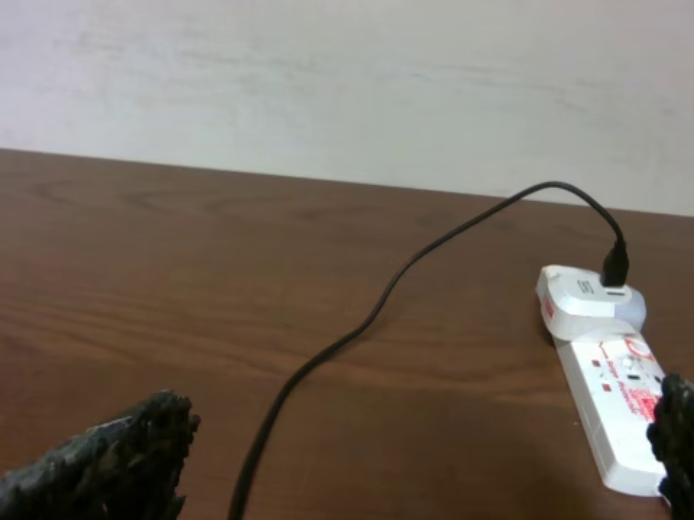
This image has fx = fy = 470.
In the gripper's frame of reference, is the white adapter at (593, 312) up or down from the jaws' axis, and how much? 0.100 meters down
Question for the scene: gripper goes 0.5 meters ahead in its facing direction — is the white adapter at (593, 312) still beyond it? No
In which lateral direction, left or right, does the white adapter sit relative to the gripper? Right
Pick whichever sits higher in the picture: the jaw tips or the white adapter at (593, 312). The white adapter at (593, 312)
